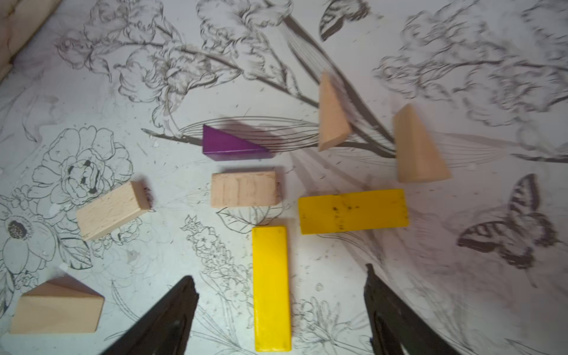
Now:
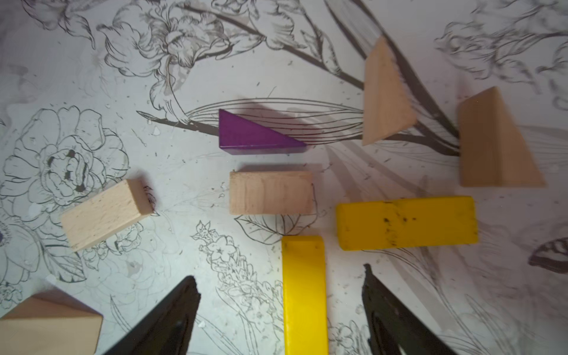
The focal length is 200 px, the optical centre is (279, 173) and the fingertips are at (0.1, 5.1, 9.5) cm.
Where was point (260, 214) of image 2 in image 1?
[236, 207]
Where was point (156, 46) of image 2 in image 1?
[158, 79]
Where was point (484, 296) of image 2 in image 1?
[422, 273]
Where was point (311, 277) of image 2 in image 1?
[276, 260]
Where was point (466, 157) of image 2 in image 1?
[399, 159]
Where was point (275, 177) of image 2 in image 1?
[247, 177]
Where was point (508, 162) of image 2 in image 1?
[422, 160]
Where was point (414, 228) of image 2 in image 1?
[357, 215]
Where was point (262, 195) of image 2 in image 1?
[236, 191]
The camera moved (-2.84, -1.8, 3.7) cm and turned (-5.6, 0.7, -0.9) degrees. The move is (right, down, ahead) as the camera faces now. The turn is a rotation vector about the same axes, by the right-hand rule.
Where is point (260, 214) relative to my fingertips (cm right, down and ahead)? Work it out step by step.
Same point in image 1: (236, 207)
Lens distortion: small
Without the rotation = (236, 207) rotated by (5.6, -0.7, 0.9) degrees = (234, 187)
Parallax in y = 187 - 214 = -27 px
Pixels from centre = 187 - 173 = 14 px
Depth = (focal length * move down - pixels from centre * move ahead) / parallax = (200 * (-1.8) - 14 * 3.7) / (-27) = (-360 - 51.8) / (-27) = -411.8 / (-27) = 15.3 cm
Right of the camera ≈ -1.5 cm
Down from the camera ≈ 2.9 cm
Offset = (right, down, depth) - fingertips = (-1.5, 2.9, 15.3) - (0.1, 5.1, 9.5) = (-1.6, -2.2, 5.8) cm
Is that point where the fingertips would close? no
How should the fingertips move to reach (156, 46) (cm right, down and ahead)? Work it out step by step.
Same point in image 1: (158, 79)
Lens distortion: small
Without the rotation = (158, 79) rotated by (5.6, -0.7, 0.9) degrees = (150, 51)
Parallax in x = 150 - 156 = -6 px, too small to triangulate
Estimated depth ≈ 17.1 cm
Right of the camera ≈ -10.6 cm
Down from the camera ≈ -10.2 cm
Offset = (right, down, depth) - fingertips = (-10.6, -10.2, 17.1) - (0.1, 5.1, 9.5) = (-10.7, -15.3, 7.6) cm
Is that point where the fingertips would close? no
